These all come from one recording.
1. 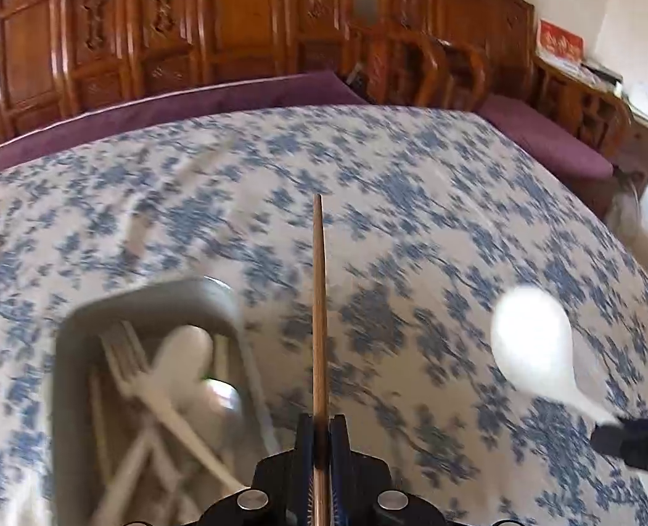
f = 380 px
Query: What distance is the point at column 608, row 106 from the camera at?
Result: 39.1 inches
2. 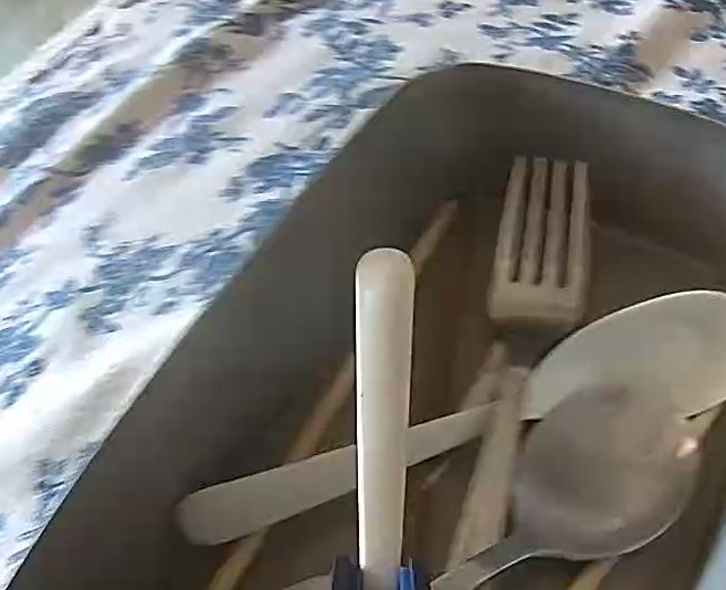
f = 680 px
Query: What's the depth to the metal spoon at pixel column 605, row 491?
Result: 5.7 inches
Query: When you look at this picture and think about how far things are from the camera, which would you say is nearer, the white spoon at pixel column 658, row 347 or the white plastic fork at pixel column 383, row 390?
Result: the white plastic fork
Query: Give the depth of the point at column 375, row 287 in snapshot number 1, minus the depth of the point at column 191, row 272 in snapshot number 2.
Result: 3.0 inches
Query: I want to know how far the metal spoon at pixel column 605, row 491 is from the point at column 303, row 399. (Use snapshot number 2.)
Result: 3.4 inches
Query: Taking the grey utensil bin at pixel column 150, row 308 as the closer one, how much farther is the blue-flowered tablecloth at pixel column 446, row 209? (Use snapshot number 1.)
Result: 7.2 inches
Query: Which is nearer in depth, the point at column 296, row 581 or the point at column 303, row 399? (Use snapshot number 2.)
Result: the point at column 296, row 581
